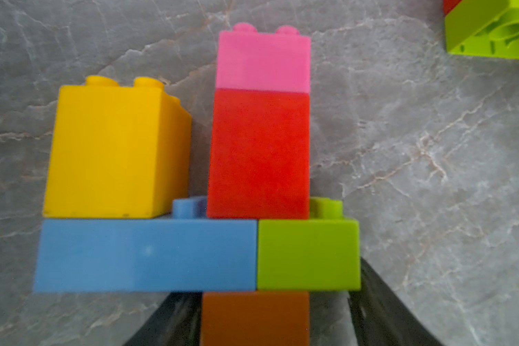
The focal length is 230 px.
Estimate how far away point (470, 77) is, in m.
0.117
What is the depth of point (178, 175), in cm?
9.0
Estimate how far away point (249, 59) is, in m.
0.079
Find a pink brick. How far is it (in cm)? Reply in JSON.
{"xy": [261, 61], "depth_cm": 7.9}
